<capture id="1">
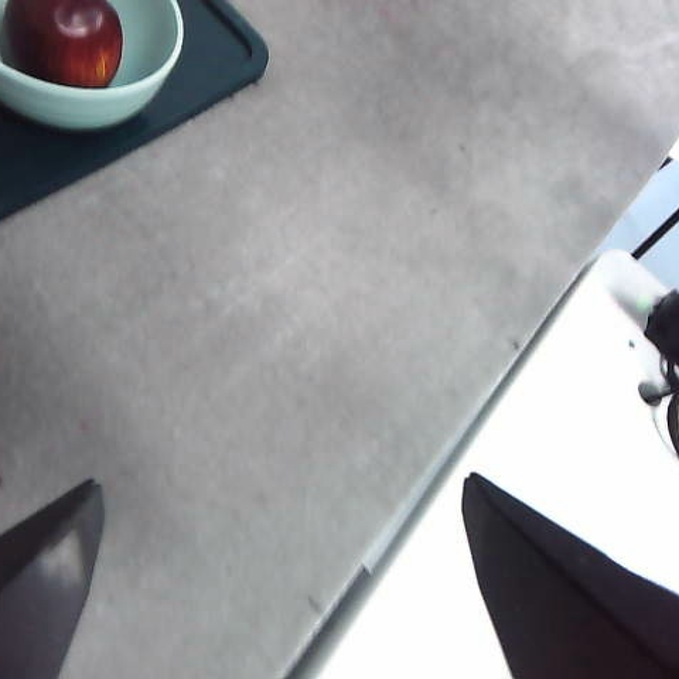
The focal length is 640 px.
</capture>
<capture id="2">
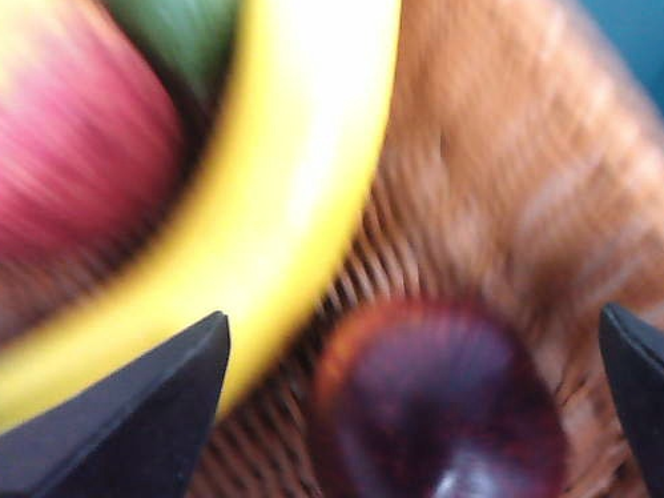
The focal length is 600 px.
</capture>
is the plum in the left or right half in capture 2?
Right.

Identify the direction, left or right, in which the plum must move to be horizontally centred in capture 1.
Right.

